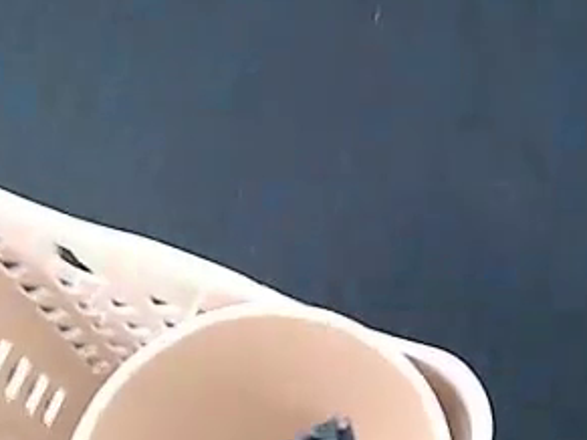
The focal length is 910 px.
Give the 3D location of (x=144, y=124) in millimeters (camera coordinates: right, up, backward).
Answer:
(-59, 38, -387)

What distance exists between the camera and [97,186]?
0.380 meters

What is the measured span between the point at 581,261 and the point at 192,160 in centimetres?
15.9

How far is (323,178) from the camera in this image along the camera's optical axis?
36.5cm

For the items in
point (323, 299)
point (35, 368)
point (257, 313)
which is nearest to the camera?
point (257, 313)

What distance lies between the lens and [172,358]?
0.184m

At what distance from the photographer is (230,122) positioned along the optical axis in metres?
0.381

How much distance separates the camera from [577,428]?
319 millimetres

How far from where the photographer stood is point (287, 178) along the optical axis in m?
0.368

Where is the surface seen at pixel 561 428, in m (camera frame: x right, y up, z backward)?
(0.097, -0.076, -0.320)

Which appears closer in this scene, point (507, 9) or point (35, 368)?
point (35, 368)

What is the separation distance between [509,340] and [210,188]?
0.131 m

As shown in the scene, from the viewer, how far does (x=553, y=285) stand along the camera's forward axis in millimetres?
339

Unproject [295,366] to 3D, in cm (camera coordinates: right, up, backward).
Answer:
(0.0, -3.0, -18.9)

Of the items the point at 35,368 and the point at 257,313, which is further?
the point at 35,368

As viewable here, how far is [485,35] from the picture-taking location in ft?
1.232

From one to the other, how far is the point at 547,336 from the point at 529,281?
22 millimetres

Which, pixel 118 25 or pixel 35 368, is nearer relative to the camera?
pixel 35 368

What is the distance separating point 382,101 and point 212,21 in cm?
8.1

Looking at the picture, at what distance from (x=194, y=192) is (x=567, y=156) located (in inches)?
5.82

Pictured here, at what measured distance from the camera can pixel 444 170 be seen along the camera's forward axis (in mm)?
359

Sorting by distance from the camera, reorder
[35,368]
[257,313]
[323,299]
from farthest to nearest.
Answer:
[323,299] > [35,368] > [257,313]
